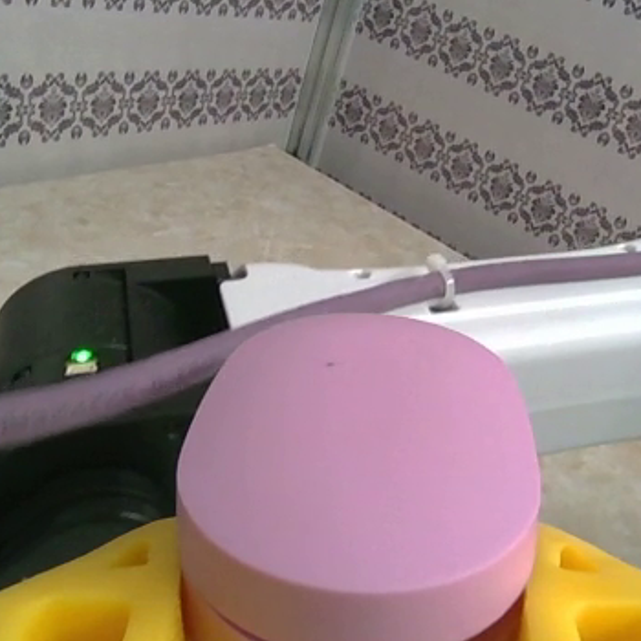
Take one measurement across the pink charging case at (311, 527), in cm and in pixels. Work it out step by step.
True span ≈ 3.4 cm
Endpoints: (178, 527), (535, 527)
Apparent span = 535 − 178 = 357 px
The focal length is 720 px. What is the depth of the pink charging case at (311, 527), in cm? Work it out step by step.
Depth = focal length × true span ÷ apparent span = 720 × 3.4 ÷ 357 = 6.9 cm
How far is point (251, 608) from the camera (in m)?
0.065
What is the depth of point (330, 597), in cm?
6.2
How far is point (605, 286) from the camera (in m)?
0.215
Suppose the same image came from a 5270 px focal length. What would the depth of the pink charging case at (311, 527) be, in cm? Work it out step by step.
Depth = focal length × true span ÷ apparent span = 5270 × 3.4 ÷ 357 = 50.2 cm
